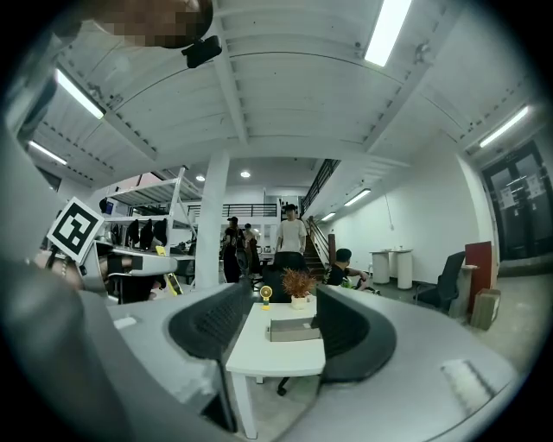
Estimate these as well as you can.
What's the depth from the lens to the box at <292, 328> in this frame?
The camera sees the box at <292, 328> at a depth of 52.1 centimeters.
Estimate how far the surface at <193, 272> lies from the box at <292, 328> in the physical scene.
The vector from the box at <292, 328> to the surface at <193, 272> has a length of 180.2 centimeters.
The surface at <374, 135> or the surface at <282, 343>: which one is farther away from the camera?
Between the surface at <374, 135> and the surface at <282, 343>, the more distant from the lens is the surface at <374, 135>.
